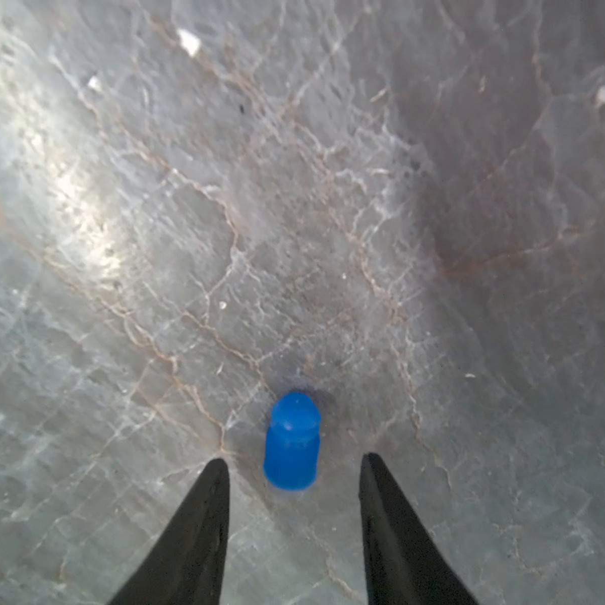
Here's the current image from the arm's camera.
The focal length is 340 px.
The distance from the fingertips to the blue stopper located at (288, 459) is 9 mm.
